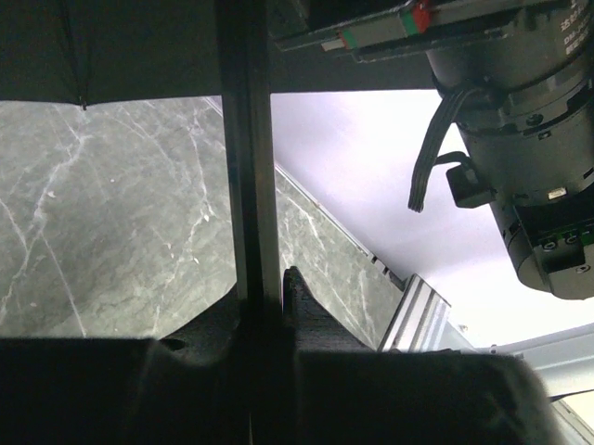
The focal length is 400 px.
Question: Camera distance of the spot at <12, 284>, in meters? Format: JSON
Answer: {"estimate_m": 0.395}

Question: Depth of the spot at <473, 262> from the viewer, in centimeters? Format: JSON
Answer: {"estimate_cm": 69.5}

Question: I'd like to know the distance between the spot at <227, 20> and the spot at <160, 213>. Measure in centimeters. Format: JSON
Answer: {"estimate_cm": 48.9}

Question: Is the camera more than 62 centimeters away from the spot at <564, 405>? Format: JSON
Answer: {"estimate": true}

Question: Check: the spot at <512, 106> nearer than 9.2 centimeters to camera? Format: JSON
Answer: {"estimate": false}

